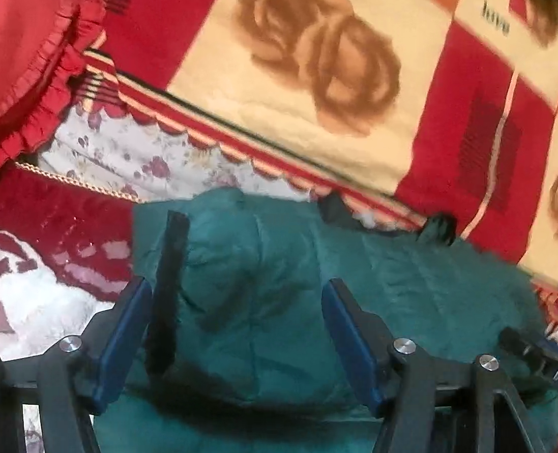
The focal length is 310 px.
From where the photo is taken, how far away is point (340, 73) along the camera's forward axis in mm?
313

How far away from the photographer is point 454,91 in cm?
33.0

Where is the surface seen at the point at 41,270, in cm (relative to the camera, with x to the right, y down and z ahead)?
(-21.0, 4.4, 22.3)

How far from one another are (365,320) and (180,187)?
0.278 meters

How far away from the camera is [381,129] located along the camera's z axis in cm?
32.7

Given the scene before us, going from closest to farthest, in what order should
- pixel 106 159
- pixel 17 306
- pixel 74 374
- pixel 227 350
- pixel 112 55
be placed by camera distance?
pixel 74 374, pixel 227 350, pixel 17 306, pixel 112 55, pixel 106 159

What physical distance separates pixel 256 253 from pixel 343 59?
9.75 inches

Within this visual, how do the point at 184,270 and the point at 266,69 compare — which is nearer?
the point at 184,270

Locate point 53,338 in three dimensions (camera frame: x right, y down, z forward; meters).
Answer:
(-0.159, 0.085, 0.174)

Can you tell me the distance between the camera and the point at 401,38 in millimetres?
304

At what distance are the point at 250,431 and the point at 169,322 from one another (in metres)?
0.081

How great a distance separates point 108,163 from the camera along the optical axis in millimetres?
310

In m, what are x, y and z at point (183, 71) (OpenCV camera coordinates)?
(-0.097, -0.163, 0.290)

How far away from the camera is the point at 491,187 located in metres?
0.362

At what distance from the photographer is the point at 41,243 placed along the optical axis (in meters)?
0.248

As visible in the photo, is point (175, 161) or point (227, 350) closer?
point (227, 350)

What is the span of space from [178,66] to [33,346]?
29.6 cm

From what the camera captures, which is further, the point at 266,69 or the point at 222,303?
the point at 266,69

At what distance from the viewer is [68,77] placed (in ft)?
0.867

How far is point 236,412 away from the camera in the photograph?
0.161 meters

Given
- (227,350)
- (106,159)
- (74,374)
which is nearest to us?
(74,374)

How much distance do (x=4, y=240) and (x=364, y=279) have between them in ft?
1.113

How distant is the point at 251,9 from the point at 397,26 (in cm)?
17.1
